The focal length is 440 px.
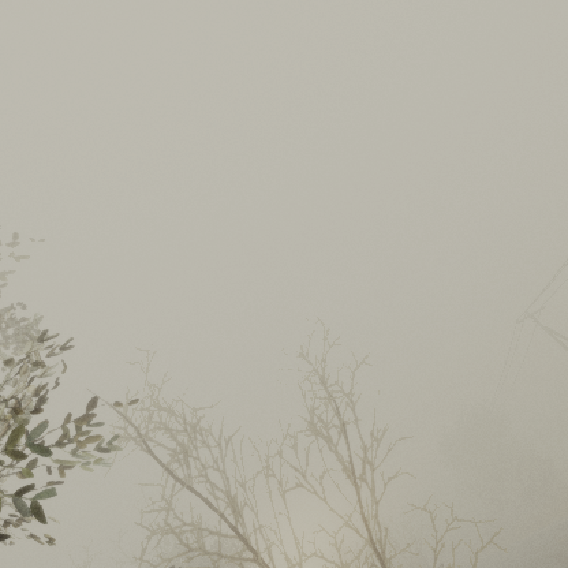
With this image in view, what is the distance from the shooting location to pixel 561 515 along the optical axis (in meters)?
31.9

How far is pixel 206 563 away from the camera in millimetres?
24199

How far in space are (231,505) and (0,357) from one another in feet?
15.2

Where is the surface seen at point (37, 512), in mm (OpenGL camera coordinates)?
(-1392, -1342, -2595)

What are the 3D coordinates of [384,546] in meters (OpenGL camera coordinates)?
(2.02, -5.27, -7.95)

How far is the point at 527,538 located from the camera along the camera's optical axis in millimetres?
34677

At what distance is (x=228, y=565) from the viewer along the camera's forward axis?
24.3 meters

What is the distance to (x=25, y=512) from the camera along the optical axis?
8.50 ft

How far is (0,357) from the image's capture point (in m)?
7.81

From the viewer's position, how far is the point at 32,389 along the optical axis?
3898 mm

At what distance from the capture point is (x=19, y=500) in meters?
2.61
